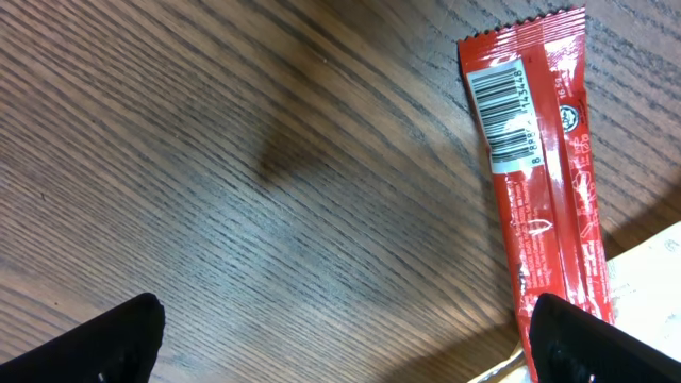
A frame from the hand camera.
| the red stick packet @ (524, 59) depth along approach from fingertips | 39 millimeters |
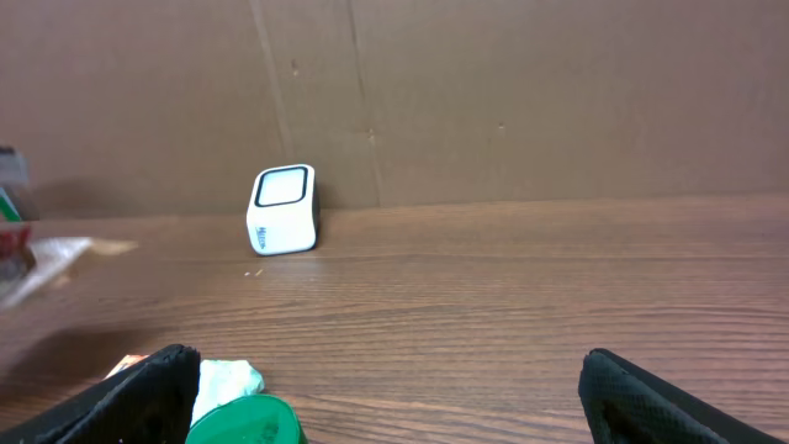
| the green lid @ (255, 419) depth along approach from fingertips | 74 millimeters |
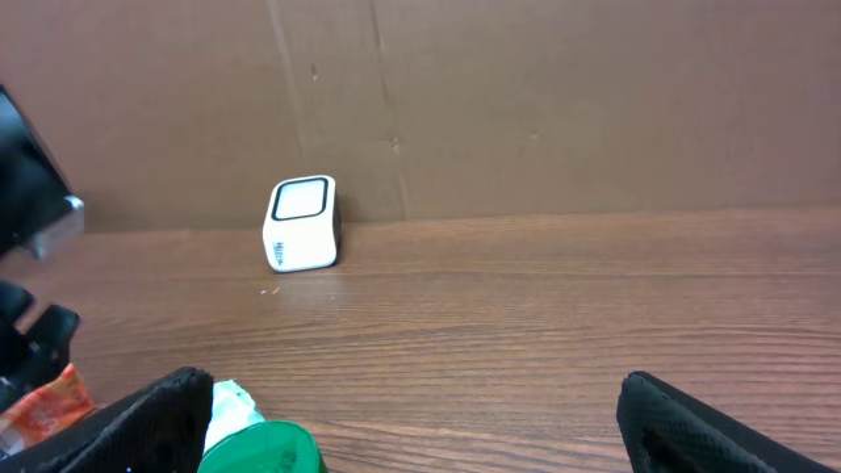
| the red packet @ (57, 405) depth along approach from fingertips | 182 millimeters |
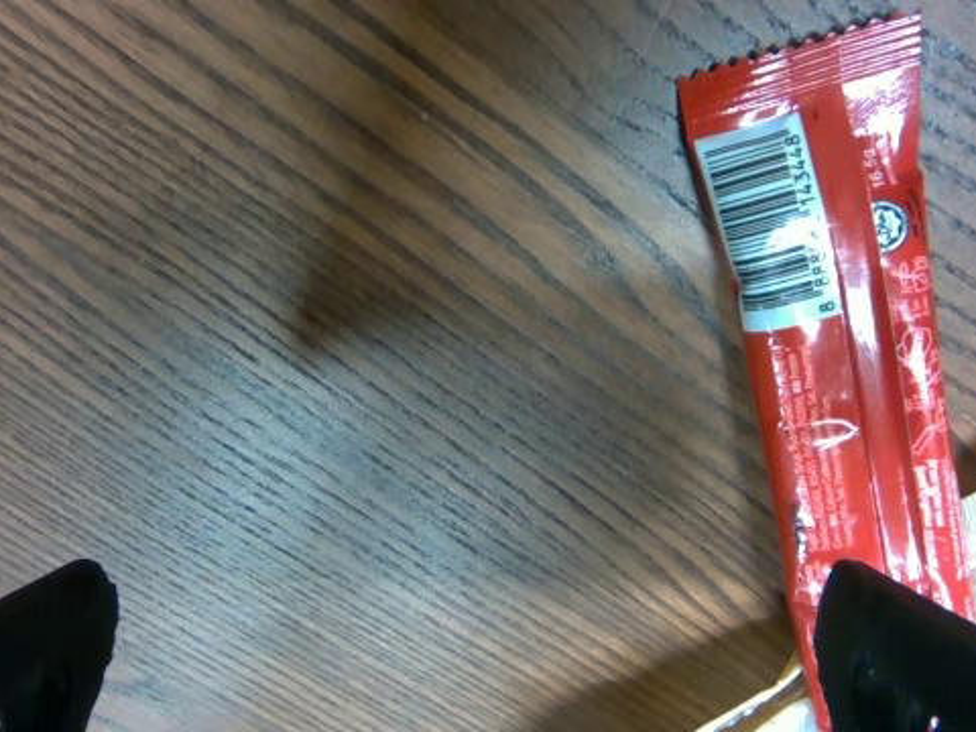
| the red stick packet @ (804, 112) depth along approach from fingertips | 39 millimeters |
